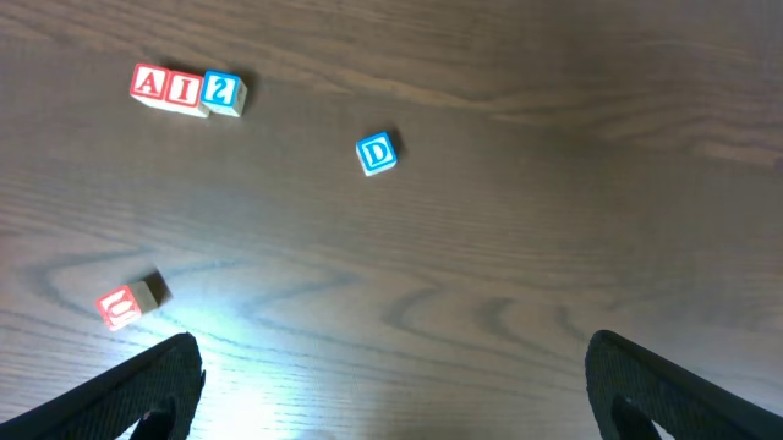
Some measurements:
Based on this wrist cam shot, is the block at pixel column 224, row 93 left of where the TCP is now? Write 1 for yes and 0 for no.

1

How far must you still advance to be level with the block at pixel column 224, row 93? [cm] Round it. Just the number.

29

